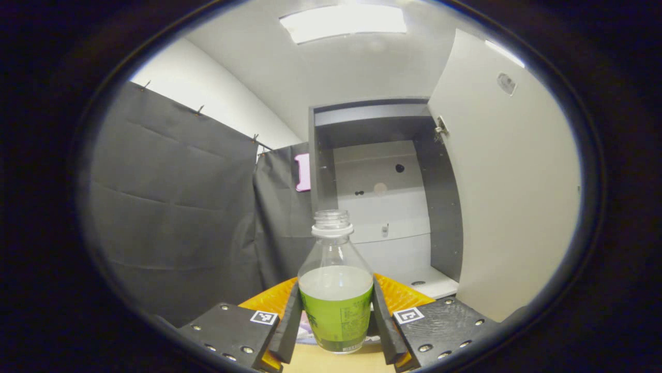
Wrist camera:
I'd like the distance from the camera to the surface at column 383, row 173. Roughly 68.2 cm from the viewpoint.
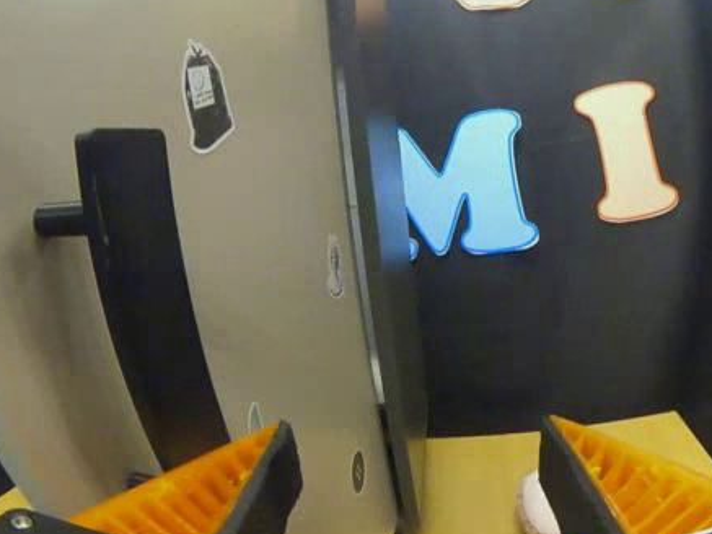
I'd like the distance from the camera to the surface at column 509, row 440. Roughly 78.0 cm from the viewpoint.
